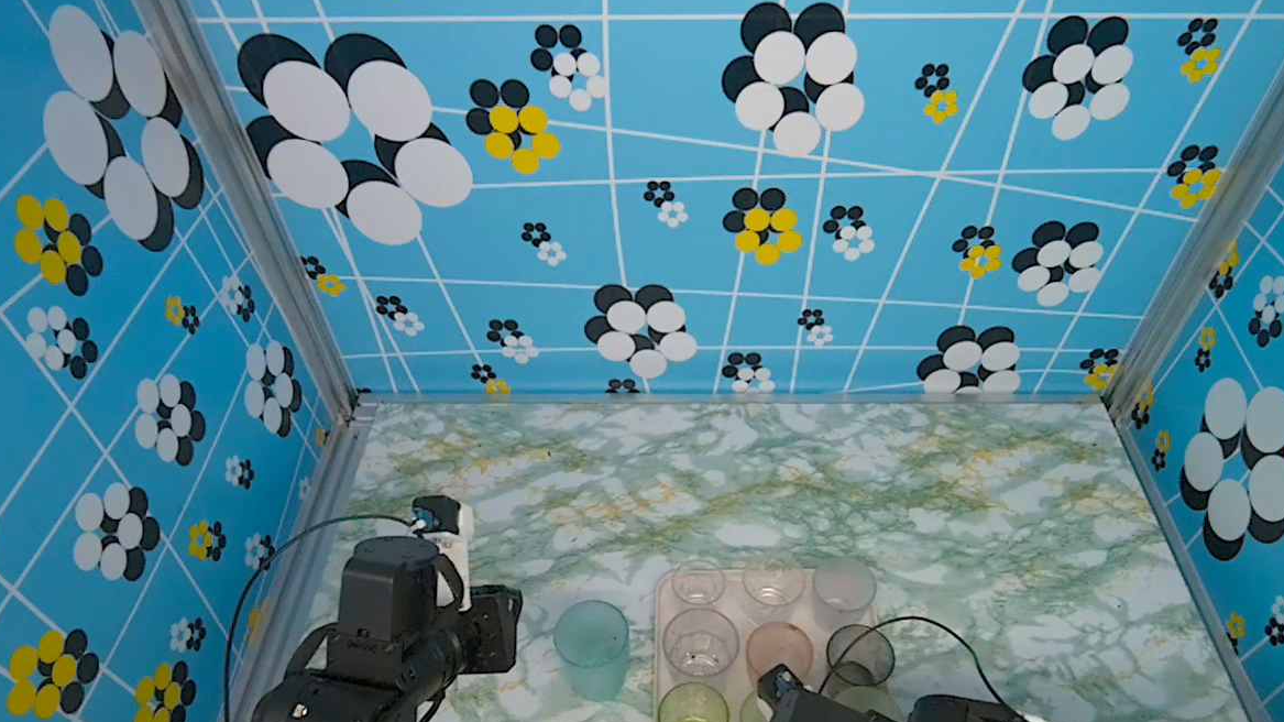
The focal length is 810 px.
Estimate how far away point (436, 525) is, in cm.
64.5
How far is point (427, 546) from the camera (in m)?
0.579
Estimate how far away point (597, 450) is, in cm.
117.0
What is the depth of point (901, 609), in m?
1.004
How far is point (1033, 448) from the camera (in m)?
1.171
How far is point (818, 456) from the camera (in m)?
1.167
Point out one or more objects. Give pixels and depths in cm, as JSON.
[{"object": "clear textured plastic cup", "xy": [835, 583], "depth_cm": 93.7}, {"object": "small clear faceted glass", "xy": [771, 583], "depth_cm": 88.1}]
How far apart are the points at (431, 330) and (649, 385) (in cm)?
33.3
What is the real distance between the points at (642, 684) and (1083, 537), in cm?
61.3
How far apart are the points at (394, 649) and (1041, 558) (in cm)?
83.9
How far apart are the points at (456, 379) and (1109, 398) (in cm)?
100.5
